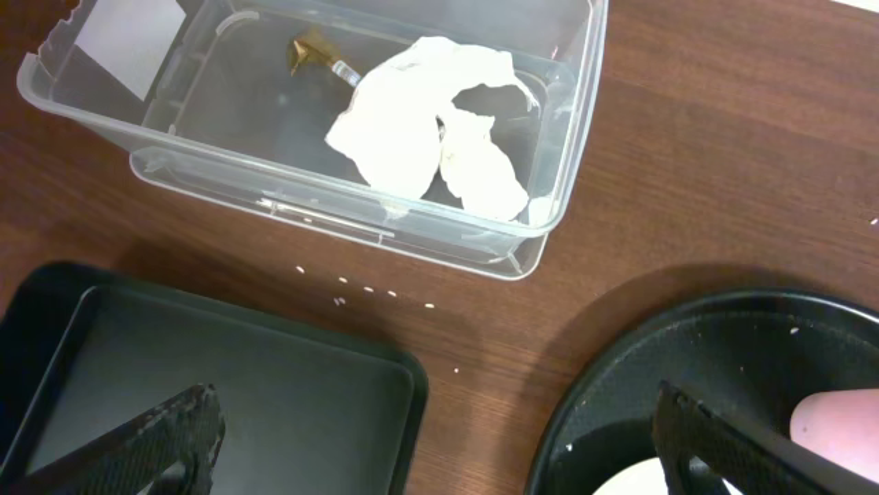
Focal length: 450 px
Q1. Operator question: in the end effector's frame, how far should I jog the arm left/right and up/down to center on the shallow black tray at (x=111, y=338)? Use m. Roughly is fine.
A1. 0.24 left / 0.13 down

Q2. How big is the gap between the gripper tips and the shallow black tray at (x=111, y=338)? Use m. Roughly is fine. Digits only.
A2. 0.32

